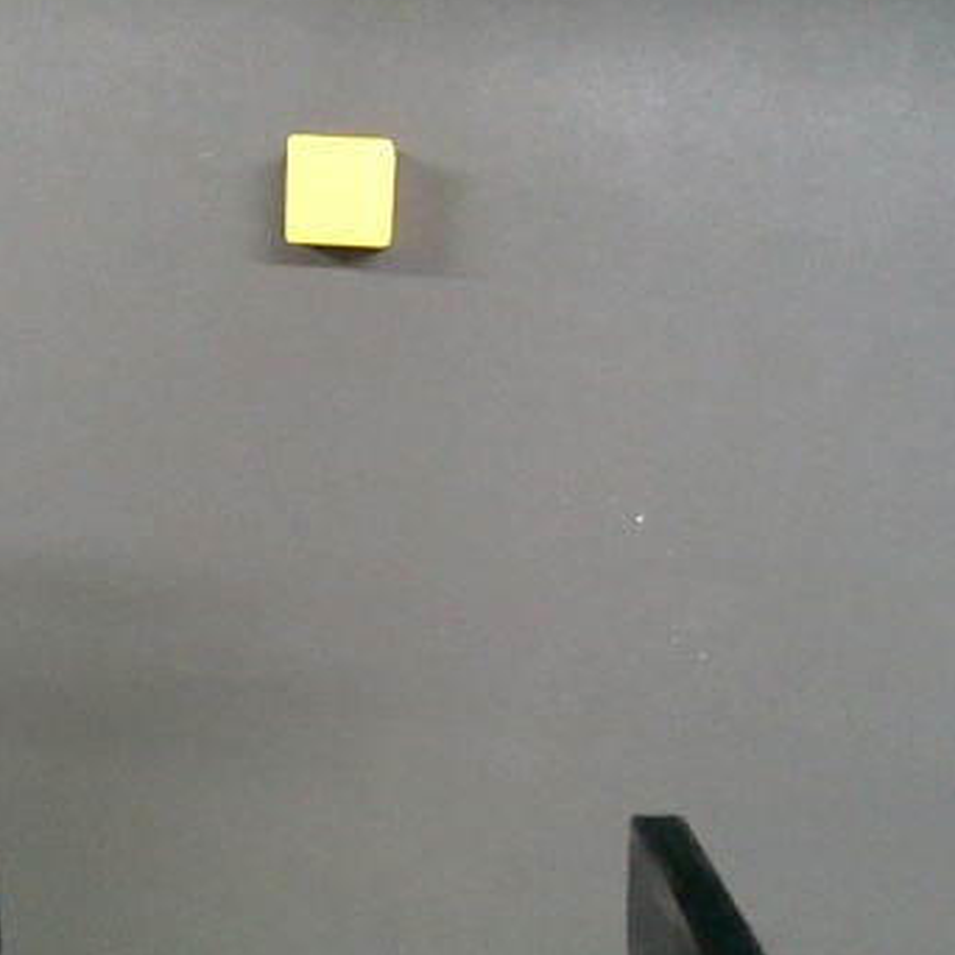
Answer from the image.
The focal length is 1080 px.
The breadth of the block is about 0.054m.
